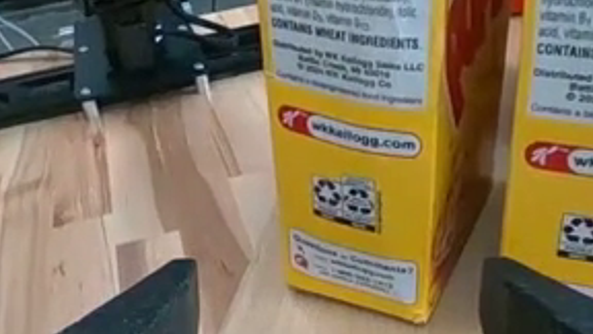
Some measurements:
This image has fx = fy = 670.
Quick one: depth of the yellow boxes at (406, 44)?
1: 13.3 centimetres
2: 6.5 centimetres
1
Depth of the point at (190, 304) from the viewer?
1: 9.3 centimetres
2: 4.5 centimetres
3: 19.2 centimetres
1
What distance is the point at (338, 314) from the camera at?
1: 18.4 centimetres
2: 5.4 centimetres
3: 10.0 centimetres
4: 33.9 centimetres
1
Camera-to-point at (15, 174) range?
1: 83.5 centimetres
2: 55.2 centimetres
2
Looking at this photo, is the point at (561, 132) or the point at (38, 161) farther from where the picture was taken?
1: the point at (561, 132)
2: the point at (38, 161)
2
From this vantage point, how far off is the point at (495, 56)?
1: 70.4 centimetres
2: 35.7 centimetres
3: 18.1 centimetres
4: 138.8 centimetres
3
